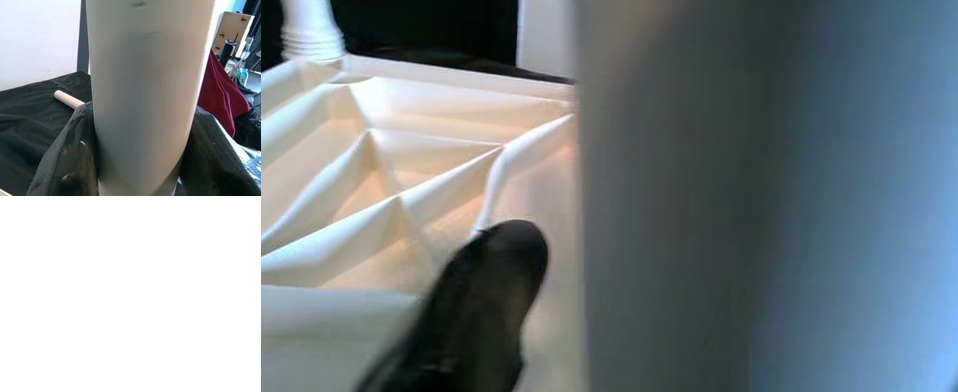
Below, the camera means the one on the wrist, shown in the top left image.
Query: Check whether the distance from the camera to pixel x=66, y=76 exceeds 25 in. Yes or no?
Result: Yes.
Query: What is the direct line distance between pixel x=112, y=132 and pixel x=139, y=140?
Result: About 0.3 in.
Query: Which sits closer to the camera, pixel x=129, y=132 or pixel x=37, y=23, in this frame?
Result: Pixel x=129, y=132.
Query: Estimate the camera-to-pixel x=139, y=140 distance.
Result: About 2.5 in.
